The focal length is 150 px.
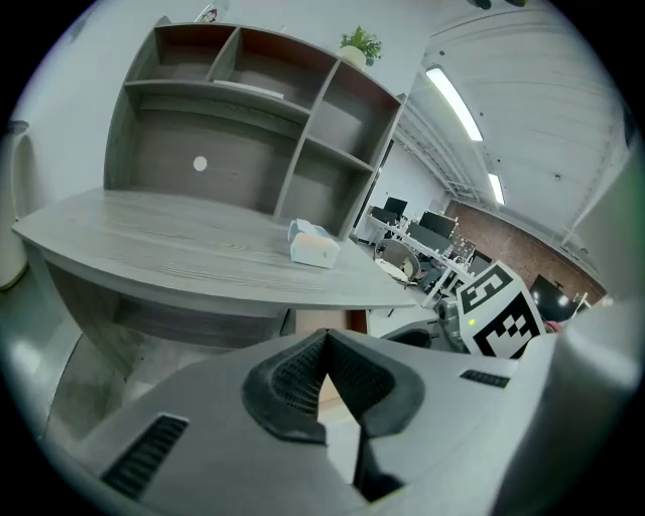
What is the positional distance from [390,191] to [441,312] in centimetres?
365.5

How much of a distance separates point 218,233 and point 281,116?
15.56 inches

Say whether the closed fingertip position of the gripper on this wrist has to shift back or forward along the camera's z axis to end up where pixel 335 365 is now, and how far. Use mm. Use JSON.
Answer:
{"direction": "back", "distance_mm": 20}

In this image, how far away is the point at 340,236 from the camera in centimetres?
55.7

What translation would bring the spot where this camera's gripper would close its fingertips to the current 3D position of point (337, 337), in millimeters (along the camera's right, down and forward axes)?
(2, 2, -15)

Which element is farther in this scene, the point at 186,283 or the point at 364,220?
the point at 364,220

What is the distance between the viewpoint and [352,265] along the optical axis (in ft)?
1.207

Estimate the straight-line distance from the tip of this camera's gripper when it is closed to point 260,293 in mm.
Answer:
108

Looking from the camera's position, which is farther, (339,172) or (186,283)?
(339,172)

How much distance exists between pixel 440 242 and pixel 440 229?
215 mm

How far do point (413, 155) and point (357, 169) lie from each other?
3.663 metres

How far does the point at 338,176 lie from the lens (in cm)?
52.7

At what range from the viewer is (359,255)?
0.467 m

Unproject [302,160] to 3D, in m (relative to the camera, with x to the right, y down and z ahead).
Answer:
(-0.066, -0.321, 0.465)

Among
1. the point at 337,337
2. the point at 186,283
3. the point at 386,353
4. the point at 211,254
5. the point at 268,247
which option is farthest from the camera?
the point at 268,247

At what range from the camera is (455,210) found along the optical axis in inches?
135.90

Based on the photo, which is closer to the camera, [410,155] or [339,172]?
[339,172]

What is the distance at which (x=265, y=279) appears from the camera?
0.671 feet

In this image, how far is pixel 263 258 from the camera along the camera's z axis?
0.817 feet

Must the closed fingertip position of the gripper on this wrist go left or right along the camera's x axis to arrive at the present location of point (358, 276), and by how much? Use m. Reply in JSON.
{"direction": "right", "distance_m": 0.071}

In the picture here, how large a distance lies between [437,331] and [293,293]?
0.608 feet

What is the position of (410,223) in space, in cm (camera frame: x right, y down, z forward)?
(144.3, -52.4, 225.3)

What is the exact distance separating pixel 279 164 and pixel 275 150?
0.048m

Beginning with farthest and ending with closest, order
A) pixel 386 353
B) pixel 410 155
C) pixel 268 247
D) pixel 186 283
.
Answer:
pixel 410 155
pixel 268 247
pixel 186 283
pixel 386 353

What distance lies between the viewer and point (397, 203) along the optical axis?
2.639m

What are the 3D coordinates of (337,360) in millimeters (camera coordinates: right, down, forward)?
(10, 69, 88)

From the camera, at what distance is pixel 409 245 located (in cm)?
237.0
